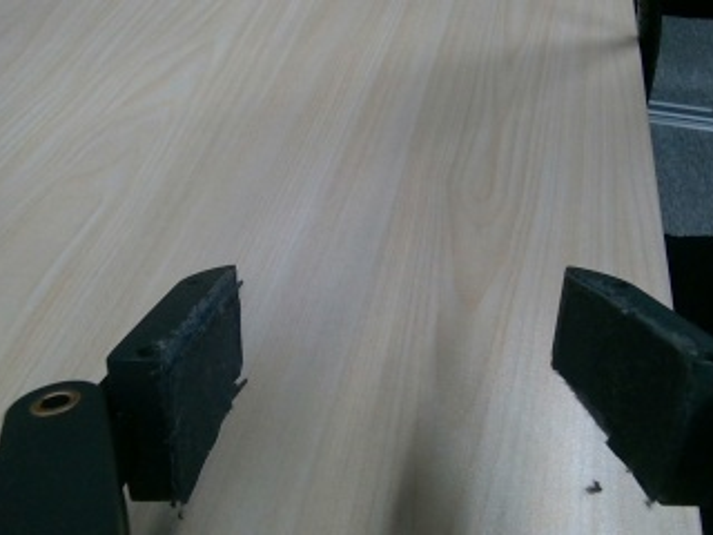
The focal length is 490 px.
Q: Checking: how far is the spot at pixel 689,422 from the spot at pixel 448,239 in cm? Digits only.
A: 13
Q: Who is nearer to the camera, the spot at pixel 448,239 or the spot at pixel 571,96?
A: spot at pixel 448,239
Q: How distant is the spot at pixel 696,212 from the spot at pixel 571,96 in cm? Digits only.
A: 99
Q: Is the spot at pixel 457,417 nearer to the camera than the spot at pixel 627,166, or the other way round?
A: spot at pixel 457,417
